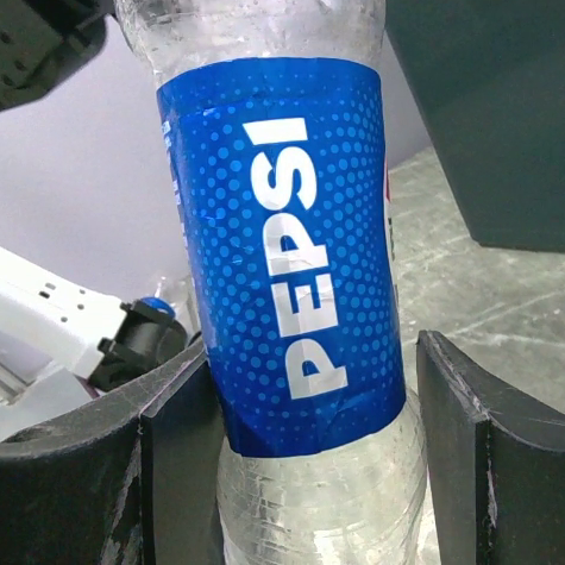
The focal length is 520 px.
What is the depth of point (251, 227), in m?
0.103
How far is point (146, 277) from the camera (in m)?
0.775
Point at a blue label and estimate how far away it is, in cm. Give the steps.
Pixel: (275, 142)
Opposite edges: (263, 58), (334, 446)
Apparent span = √((334 - 263)² + (446 - 58)²) = 394 px
Actual span ≈ 8.0 cm
Depth = focal length × actual span / apparent span = 520 × 8.0 / 394 = 10.6 cm
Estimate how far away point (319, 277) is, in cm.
10.6
